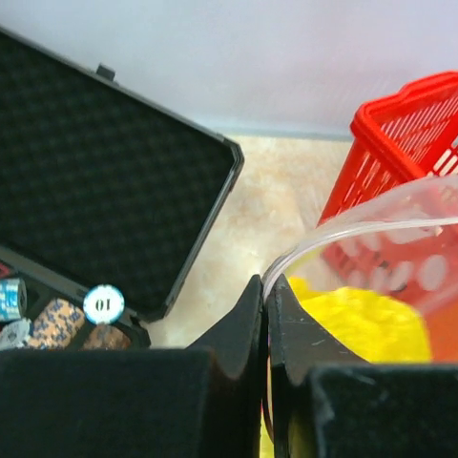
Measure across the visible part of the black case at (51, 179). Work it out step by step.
Actual size ~ 22.5 cm
Edges: (9, 264), (107, 70)
Size in pixels = sqrt((107 - 9)**2 + (264 - 70)**2) = 217 px
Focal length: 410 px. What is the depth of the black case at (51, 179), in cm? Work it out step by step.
Depth = focal length * actual size / size in pixels = 410 * 22.5 / 217 = 42.5 cm
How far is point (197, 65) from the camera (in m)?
0.615
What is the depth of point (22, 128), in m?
0.441
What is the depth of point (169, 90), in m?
0.641
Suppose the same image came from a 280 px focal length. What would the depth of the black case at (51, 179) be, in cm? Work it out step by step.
Depth = focal length * actual size / size in pixels = 280 * 22.5 / 217 = 29.0 cm
